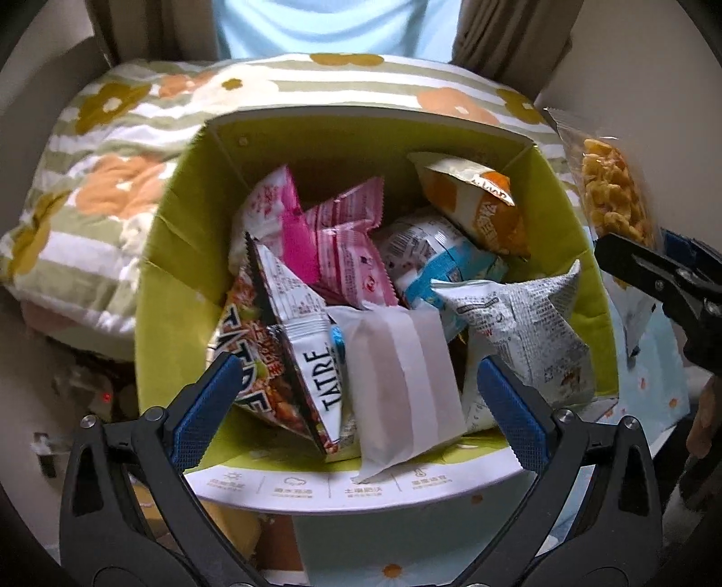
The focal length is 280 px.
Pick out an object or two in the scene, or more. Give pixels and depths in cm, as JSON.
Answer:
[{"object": "green-lined cardboard box", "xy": [176, 289], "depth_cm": 14.9}, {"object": "orange packet", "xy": [479, 203], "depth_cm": 19.6}, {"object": "plain white packet", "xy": [402, 384], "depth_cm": 13.2}, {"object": "grey packet", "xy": [524, 334], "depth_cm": 13.6}, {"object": "TATRE packet", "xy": [289, 361], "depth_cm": 13.0}]

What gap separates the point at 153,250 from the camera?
0.131 meters

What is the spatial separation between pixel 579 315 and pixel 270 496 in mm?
249

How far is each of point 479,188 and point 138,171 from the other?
735mm

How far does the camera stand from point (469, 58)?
89.9cm

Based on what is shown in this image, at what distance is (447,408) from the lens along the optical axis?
0.452ft

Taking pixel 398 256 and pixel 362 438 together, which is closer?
pixel 362 438

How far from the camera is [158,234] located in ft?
0.443

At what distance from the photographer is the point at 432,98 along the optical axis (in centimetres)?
73.6

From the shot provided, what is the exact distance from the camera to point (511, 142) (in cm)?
21.2

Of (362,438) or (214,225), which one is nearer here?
(362,438)

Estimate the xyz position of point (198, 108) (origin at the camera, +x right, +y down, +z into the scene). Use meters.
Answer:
(-0.474, -0.495, 0.602)

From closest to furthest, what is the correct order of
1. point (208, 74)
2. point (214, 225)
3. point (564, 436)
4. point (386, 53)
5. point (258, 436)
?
1. point (564, 436)
2. point (258, 436)
3. point (214, 225)
4. point (208, 74)
5. point (386, 53)

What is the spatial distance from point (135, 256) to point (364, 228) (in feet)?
1.595

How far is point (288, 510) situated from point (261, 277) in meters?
0.118

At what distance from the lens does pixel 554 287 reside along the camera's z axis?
0.137 metres

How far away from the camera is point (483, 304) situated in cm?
15.2

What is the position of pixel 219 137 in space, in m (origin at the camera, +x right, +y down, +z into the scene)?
(-0.113, -0.112, 0.183)
